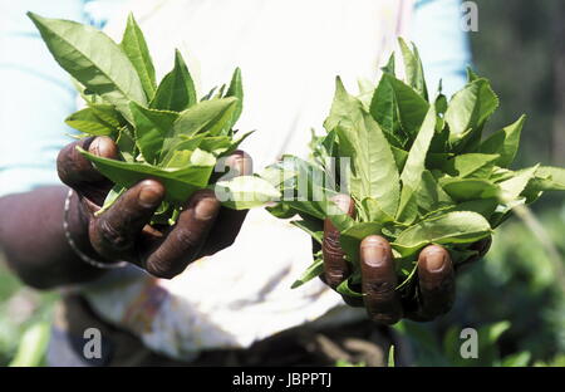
camera-to-green tea leaf at <146, 171> distance: 97.8 centimeters.
camera-to-bunch of green tea leaves at <152, 116> distance: 97.7 centimeters.
the spot at <274, 150> camera depth: 130.7 centimeters.
camera depth of the spot at <312, 181>: 101.1 centimeters.
depth at the spot at <170, 150>: 99.6 centimeters.
